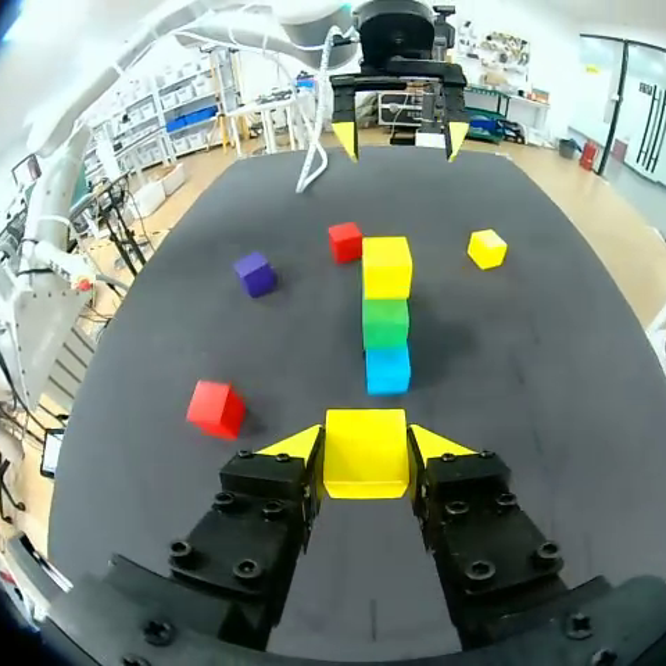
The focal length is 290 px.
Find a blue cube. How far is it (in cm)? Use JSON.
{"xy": [387, 366], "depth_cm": 20.1}
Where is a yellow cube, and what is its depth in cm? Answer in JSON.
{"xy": [486, 250], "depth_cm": 29.6}
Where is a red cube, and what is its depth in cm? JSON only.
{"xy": [218, 410], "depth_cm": 17.4}
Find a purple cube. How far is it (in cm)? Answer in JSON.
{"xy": [254, 271], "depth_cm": 26.7}
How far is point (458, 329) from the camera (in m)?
0.258
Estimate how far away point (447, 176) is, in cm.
47.6
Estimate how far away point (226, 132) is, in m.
3.017
